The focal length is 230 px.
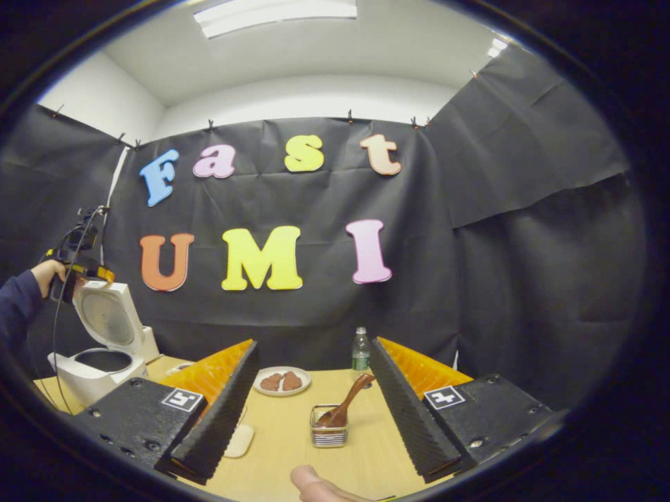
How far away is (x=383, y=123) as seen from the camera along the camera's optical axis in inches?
46.51

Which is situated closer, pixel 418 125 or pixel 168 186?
pixel 168 186

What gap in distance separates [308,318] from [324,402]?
1.412 ft

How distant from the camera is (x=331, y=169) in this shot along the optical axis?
107.2 cm

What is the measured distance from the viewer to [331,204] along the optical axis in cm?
102.3

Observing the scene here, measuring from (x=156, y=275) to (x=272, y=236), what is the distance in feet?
1.938

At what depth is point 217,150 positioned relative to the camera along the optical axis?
3.283ft

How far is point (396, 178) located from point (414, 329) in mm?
827

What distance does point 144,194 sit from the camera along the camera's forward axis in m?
0.830

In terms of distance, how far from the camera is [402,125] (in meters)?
1.185

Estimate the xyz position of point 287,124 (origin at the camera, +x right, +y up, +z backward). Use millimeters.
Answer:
(-258, 860, -1122)

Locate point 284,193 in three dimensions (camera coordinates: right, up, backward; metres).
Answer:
(-0.236, 0.313, -1.021)

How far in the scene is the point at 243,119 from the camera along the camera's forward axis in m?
1.142

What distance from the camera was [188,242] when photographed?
864 millimetres

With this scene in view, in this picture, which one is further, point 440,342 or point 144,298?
point 440,342

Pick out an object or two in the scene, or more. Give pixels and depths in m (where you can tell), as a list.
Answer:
- small pale flat dish (237,440)
- bottle (359,351): 0.651 m

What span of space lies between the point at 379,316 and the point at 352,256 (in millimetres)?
317
